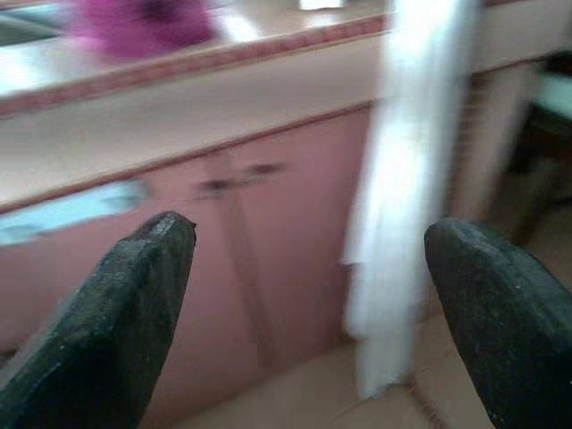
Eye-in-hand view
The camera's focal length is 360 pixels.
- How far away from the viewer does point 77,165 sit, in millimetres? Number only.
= 293
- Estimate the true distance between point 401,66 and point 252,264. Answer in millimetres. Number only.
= 327
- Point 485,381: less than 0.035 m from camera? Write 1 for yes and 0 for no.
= 0
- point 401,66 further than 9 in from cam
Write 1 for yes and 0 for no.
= 1
